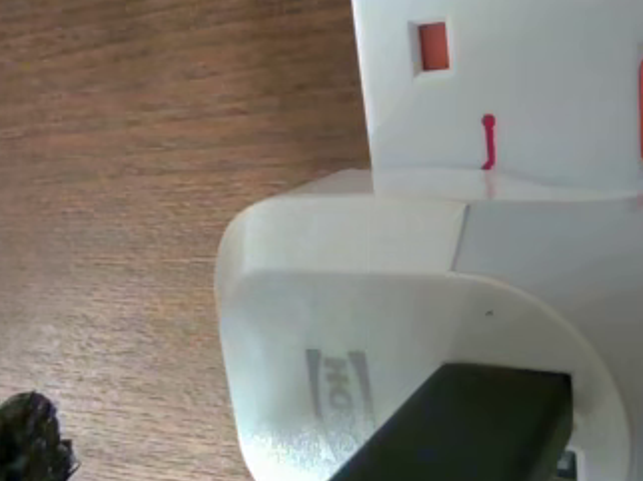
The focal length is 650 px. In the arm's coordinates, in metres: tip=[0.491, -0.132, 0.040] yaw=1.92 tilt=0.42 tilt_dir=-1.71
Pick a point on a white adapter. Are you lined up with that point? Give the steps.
White adapter: at (566, 230)
Going straight down, the gripper lands at: (374, 433)
Offset right in the image ≈ 0.026 m
Offset up in the image ≈ 0.035 m
Image right, in the arm's axes = (cos(yaw), sin(yaw)) = (cos(1.92), sin(1.92)) = (-0.342, 0.940)
Image up, in the arm's axes = (-sin(yaw), cos(yaw)) = (-0.940, -0.342)
Move = offset right × image right + offset up × image up = 0.026 × (-0.342, 0.940) + 0.035 × (-0.940, -0.342) = (-0.042, 0.012) m
Goal = tip + move = (0.491, -0.132) + (-0.042, 0.012) = (0.449, -0.120) m
Distance to move = √((-0.042)² + 0.012²) = 0.044 m
Lined up (within 0.02 m)? 0.044 ≥ 0.02, so no
